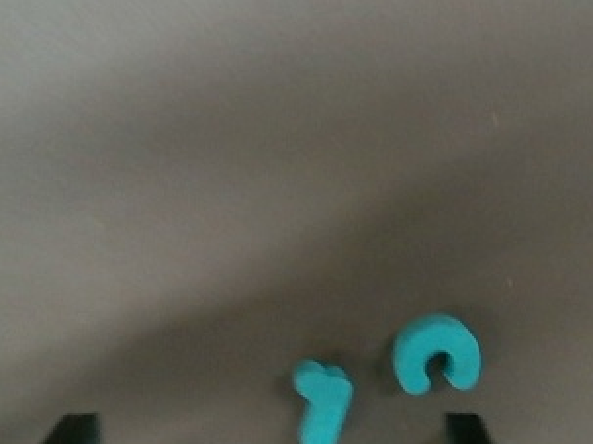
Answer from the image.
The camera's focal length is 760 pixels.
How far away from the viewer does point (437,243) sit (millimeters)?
Approximately 223 mm.
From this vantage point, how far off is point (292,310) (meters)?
Approximately 0.223 m.
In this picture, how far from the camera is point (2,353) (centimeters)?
Approximately 21.5 cm.
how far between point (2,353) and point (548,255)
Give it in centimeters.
Approximately 16.0 cm.
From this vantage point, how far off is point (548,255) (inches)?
Approximately 9.0 in.
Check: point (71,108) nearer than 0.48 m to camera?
Yes.
